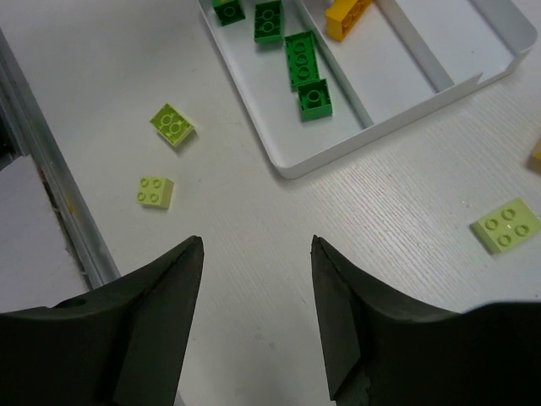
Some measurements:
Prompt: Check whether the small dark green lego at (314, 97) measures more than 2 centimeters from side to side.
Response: Yes.

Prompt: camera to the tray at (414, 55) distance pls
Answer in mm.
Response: Around 345 millimeters.

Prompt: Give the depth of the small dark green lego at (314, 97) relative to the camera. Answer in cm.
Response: Around 35 centimeters.

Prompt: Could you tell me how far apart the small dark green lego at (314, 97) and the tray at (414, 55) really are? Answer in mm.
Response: Around 114 millimeters.

